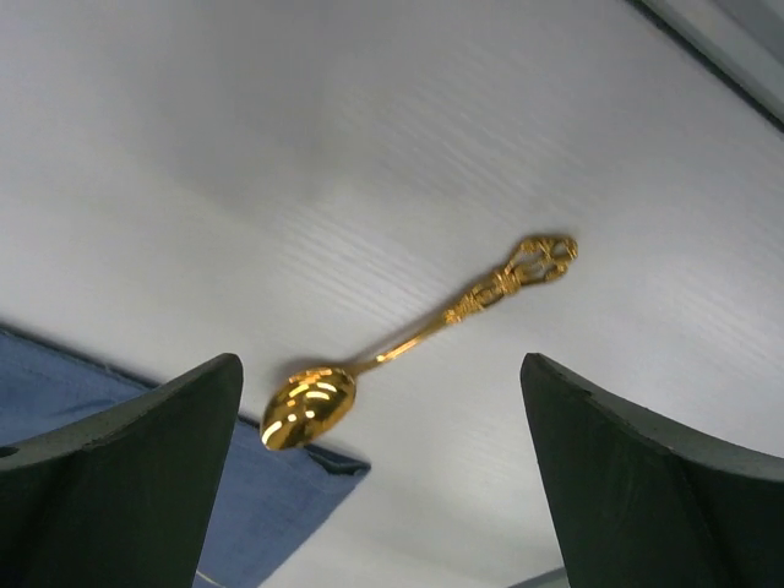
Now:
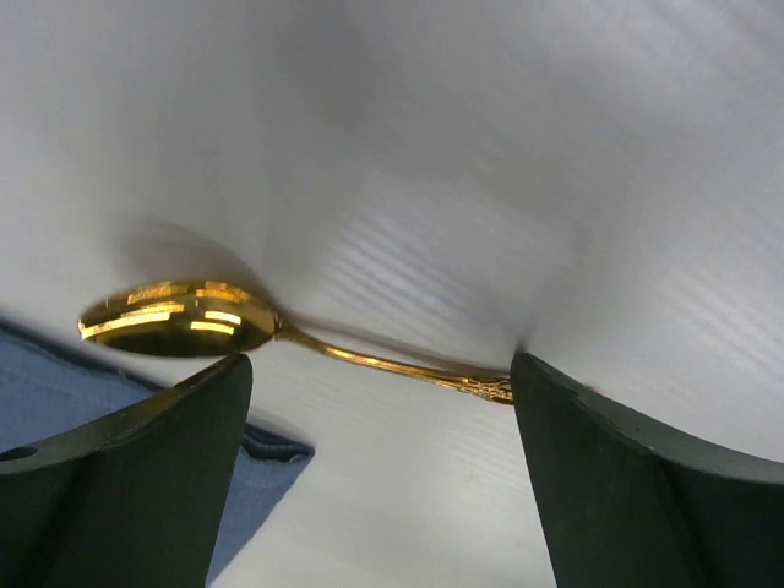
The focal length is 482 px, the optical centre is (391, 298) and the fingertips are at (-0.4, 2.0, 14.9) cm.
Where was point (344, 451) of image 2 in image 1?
[392, 463]
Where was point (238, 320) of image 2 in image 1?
[332, 387]
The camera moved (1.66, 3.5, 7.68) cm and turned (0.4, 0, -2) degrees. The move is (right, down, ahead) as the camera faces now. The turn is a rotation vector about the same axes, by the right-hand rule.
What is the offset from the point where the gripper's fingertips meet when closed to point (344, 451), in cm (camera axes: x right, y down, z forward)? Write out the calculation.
Same point in image 1: (392, 463)
Lens distortion: small
With the camera's turn undone = (392, 463) rotated by (-0.4, 0, 2) degrees = (386, 467)
Disparity in x = 386 - 344 = 42 px
Pixels from centre = 386 - 391 = -5 px
Depth = (focal length * move right - pixels from centre * move ahead) / disparity = (482 * 1.66 - (-5) * 7.68) / 42 = (800.12 - (-38.4)) / 42 = 838.52 / 42 = 20.0 cm
Right of the camera = (x - centre x) * depth / focal length = (344 - 391) * 20.0 / 482 = -2.0 cm
Down from the camera = (y - centre y) * depth / focal length = (451 - 298) * 20.0 / 482 = 6.3 cm
From the fingertips = (right, down, depth) - fingertips = (-2.0, 6.3, 20.0) - (-0.4, 2.0, 14.9) = (-1.6, 4.3, 5.1) cm
Would closing now pinch that exact spot? no
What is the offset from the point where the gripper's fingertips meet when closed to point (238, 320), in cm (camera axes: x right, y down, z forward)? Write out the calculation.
Same point in image 1: (332, 387)
Lens distortion: small
With the camera's turn undone = (332, 387) rotated by (-0.4, 0, 2) degrees = (329, 388)
Disparity in x = 329 - 238 = 91 px
Pixels from centre = 329 - 391 = -62 px
Depth = (focal length * move right - pixels from centre * move ahead) / disparity = (482 * 1.66 - (-62) * 7.68) / 91 = (800.12 - (-476.16)) / 91 = 1276.28 / 91 = 14.0 cm
Right of the camera = (x - centre x) * depth / focal length = (238 - 391) * 14.0 / 482 = -4.4 cm
Down from the camera = (y - centre y) * depth / focal length = (320 - 298) * 14.0 / 482 = 0.6 cm
From the fingertips = (right, down, depth) - fingertips = (-4.4, 0.6, 14.0) - (-0.4, 2.0, 14.9) = (-4.0, -1.4, -0.9) cm
Would closing now pinch that exact spot? maybe
